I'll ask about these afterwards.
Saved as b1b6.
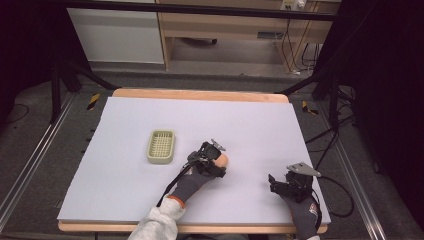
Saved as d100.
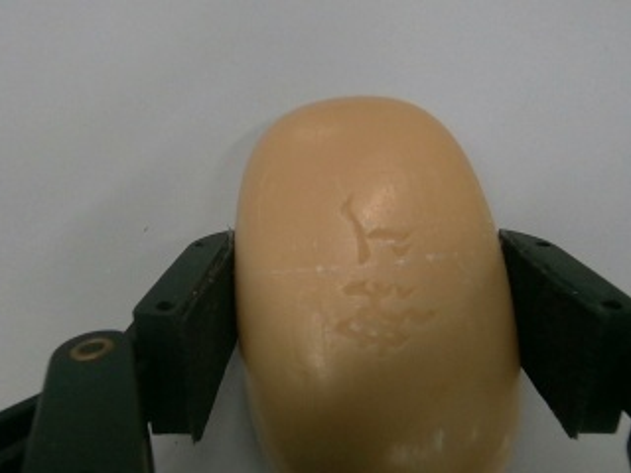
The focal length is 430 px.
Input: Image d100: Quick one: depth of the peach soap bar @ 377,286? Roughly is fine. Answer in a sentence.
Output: The distance between the lens and the peach soap bar @ 377,286 is 7 centimeters.
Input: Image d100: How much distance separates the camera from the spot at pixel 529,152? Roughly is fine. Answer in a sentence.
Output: The spot at pixel 529,152 is at a depth of 12 centimeters.
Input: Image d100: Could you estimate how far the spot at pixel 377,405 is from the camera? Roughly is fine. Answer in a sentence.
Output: The distance from the camera to the spot at pixel 377,405 is 7 centimeters.
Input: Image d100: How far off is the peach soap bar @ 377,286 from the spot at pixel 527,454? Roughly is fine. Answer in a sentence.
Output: The straight-line distance between the spot at pixel 527,454 and the peach soap bar @ 377,286 is 6 centimeters.
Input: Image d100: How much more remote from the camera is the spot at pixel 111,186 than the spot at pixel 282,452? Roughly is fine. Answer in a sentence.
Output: From the camera, the spot at pixel 111,186 is more distant than the spot at pixel 282,452 by 4 centimeters.
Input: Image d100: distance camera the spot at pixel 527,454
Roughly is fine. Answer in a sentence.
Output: In camera coordinates, the spot at pixel 527,454 has a depth of 9 centimeters.
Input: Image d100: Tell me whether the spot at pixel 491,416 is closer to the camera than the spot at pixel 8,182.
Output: Yes.
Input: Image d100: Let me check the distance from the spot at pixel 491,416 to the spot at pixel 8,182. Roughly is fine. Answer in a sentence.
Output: distance from the spot at pixel 491,416 to the spot at pixel 8,182 is roughly 13 centimeters
